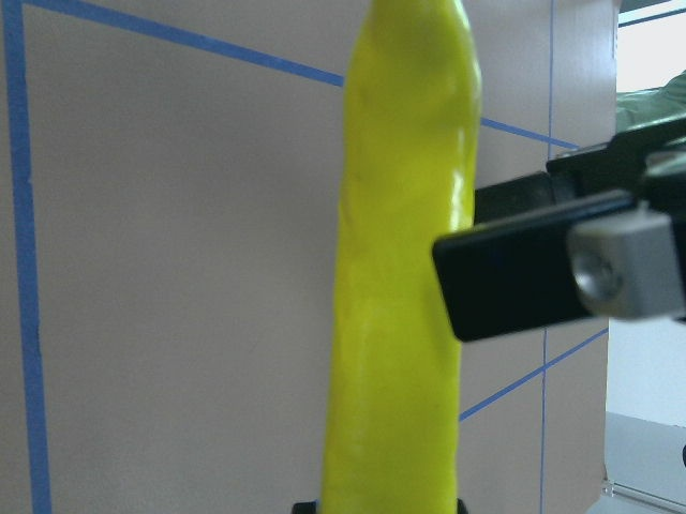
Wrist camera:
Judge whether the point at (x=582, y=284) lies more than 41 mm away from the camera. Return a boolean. true
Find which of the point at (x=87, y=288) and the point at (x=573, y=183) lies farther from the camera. The point at (x=87, y=288).
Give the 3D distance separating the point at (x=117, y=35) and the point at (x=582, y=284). 328 mm or so.
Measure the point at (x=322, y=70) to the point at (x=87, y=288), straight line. Somewhere around 273 mm.
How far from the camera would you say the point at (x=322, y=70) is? Maybe 449 mm.
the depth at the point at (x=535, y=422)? It's 868 mm away.
